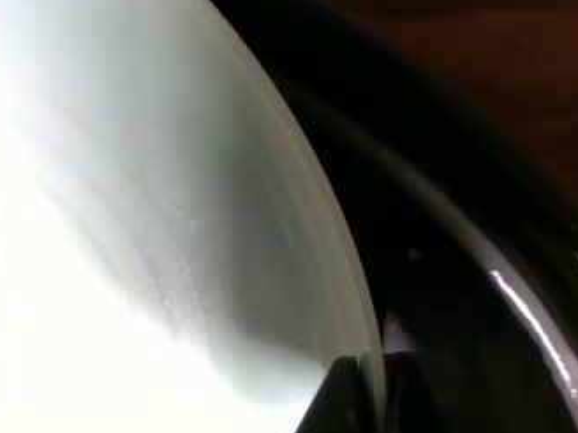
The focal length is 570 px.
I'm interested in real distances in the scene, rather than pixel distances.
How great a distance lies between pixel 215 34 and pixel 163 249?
44 mm

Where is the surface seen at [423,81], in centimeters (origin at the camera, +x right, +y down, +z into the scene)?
(2.6, -2.6, 10.9)

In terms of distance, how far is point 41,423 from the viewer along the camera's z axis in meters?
0.137

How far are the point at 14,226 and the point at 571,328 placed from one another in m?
0.120

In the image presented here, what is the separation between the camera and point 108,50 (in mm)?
111

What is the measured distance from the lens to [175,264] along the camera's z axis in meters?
0.122

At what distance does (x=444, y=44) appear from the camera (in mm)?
110

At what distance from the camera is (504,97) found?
0.111 m

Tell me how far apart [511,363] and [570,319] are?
0.052ft

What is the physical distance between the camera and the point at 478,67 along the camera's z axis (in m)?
0.110

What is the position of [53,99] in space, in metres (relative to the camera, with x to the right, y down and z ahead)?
(-0.045, -0.023, 0.117)

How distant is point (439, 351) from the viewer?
0.123 meters

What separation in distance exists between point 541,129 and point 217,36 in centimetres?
6.6

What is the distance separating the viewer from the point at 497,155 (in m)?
0.109

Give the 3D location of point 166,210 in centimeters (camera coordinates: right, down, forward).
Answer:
(-2.4, -0.1, 11.9)

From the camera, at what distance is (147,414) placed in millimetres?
129

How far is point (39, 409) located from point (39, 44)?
0.259 feet

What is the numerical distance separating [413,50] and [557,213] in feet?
0.144
